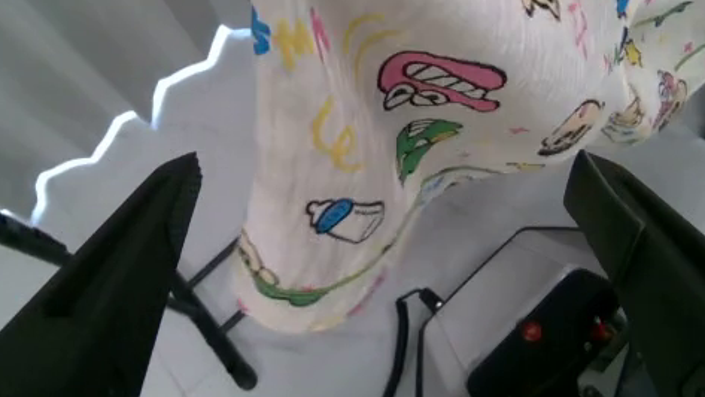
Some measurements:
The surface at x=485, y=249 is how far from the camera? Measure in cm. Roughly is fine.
104 centimeters
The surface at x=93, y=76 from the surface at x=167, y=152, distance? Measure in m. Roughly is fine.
0.25 meters
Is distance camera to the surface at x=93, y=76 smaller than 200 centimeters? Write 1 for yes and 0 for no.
1
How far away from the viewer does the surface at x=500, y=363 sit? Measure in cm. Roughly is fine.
74 centimeters
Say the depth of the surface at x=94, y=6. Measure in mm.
1041 millimeters
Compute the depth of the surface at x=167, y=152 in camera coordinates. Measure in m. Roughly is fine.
1.26 meters
